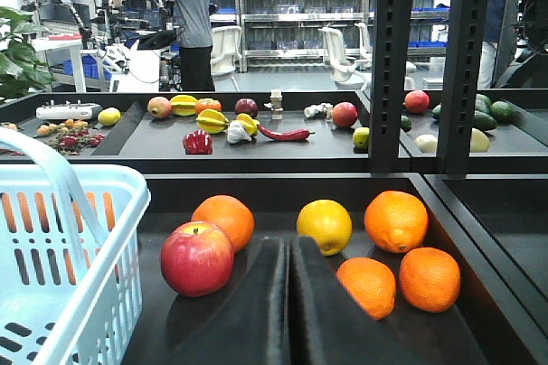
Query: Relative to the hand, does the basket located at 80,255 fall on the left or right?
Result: left
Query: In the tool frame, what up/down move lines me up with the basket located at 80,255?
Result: down 18.0 centimeters
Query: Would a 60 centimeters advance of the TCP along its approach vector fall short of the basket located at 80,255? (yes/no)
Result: no
